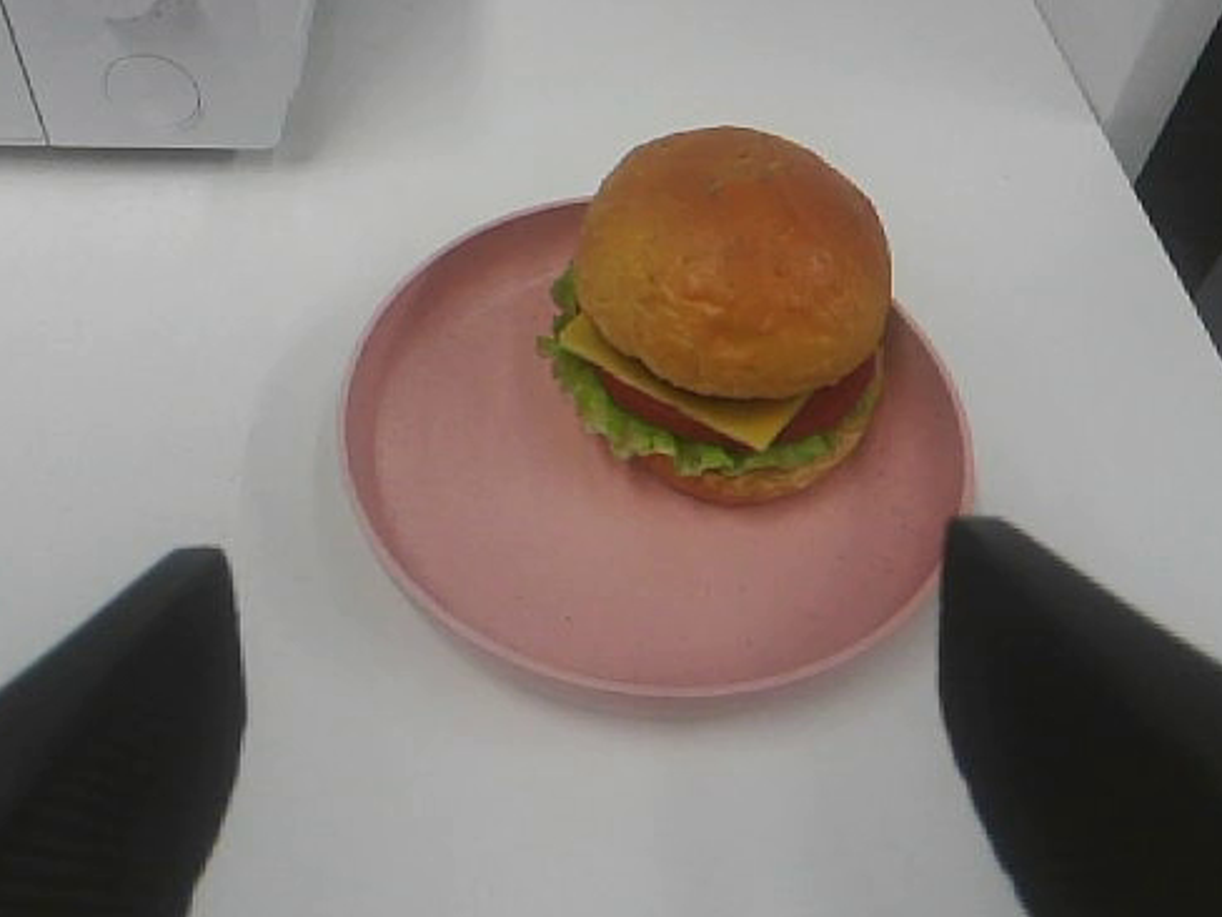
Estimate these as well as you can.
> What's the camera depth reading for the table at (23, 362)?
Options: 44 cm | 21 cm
44 cm
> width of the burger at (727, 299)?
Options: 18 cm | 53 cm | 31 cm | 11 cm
11 cm
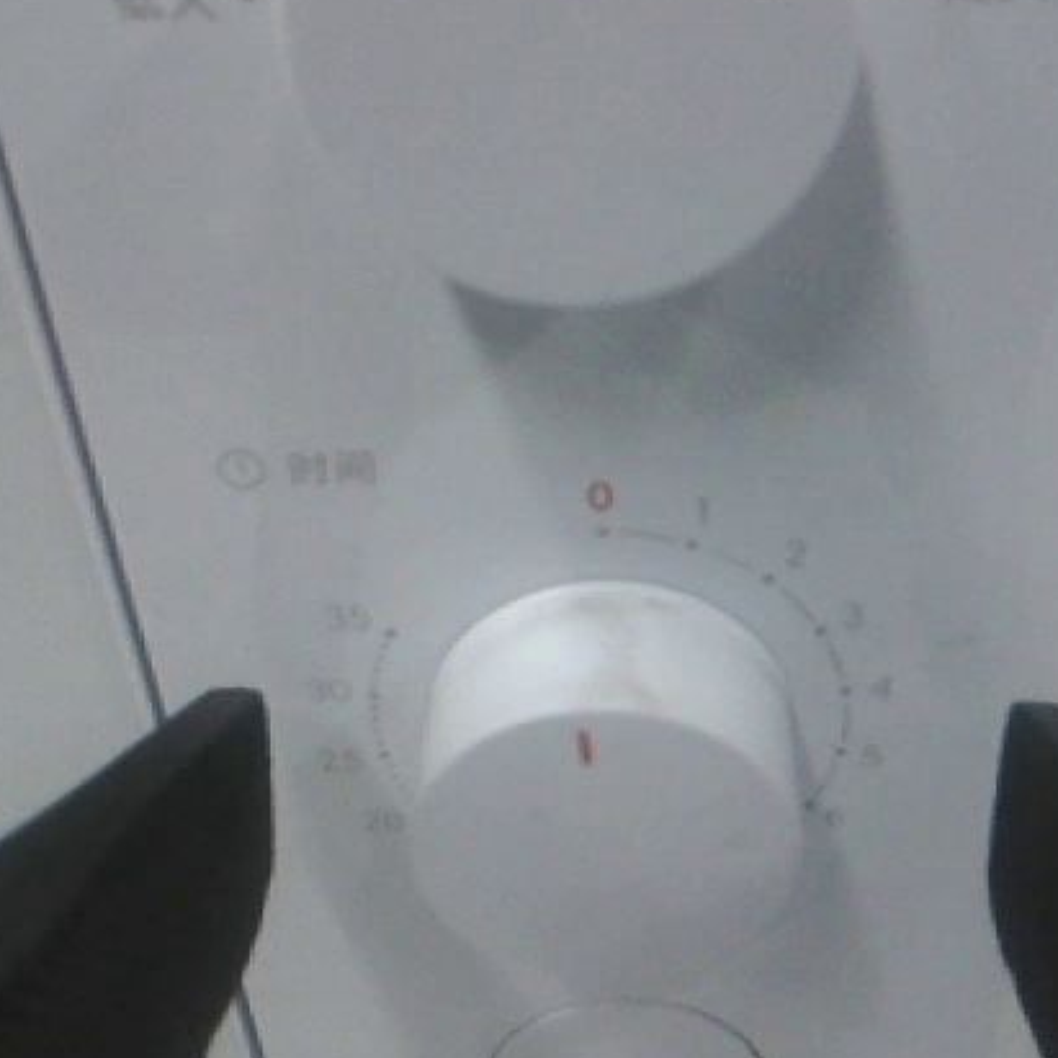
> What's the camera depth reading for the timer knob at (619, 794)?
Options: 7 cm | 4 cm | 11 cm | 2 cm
11 cm
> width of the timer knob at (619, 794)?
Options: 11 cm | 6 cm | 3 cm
3 cm
